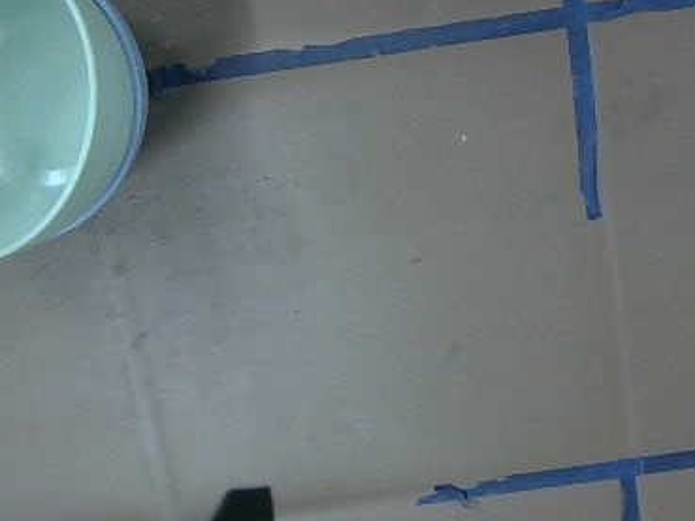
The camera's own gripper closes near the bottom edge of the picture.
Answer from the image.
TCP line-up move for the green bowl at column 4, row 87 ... left: 24cm and up: 8cm
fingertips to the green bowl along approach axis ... 27cm
